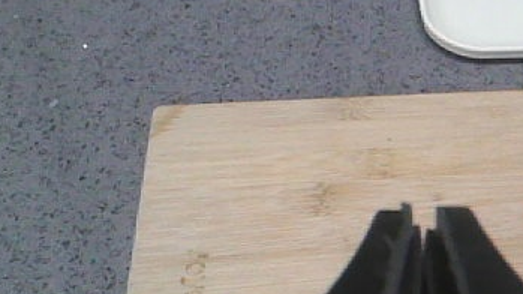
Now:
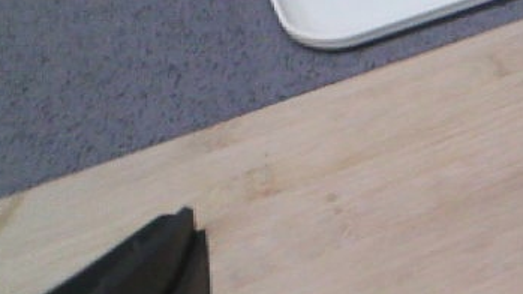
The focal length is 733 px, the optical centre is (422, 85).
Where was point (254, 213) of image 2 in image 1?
[370, 189]
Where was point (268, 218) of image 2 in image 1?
[382, 197]
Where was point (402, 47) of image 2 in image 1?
[521, 73]
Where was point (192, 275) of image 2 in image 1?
on the gripper
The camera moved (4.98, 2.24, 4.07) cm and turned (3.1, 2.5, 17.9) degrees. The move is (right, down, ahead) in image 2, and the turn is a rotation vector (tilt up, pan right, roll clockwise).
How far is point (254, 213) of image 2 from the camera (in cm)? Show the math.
Same point in image 1: (370, 189)
Lens distortion: small
Corrected for the turn = (370, 189) rotated by (-3.1, -2.5, -17.9) degrees = (379, 246)
Parallax in x = 379 - 254 = 125 px
Pixels from centre = 379 - 422 = -43 px
Depth = (focal length * move right - pixels from centre * move ahead) / parallax = (733 * 4.98 - (-43) * 4.07) / 125 = (3650.34 - (-175.01)) / 125 = 3825.35 / 125 = 30.6 cm
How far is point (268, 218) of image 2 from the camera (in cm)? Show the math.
Same point in image 1: (382, 197)
Lens distortion: small
Corrected for the turn = (382, 197) rotated by (-3.1, -2.5, -17.9) degrees = (393, 250)
Parallax in x = 393 - 268 = 125 px
Pixels from centre = 393 - 422 = -29 px
Depth = (focal length * move right - pixels from centre * move ahead) / parallax = (733 * 4.98 - (-29) * 4.07) / 125 = (3650.34 - (-118.03)) / 125 = 3768.37 / 125 = 30.1 cm
